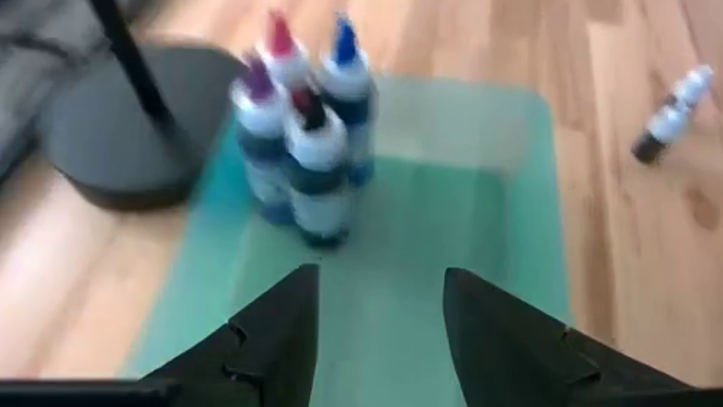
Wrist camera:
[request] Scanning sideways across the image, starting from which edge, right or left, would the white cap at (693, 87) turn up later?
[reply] Left.
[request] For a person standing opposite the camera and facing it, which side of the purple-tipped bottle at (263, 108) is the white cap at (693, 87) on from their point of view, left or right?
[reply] Left.
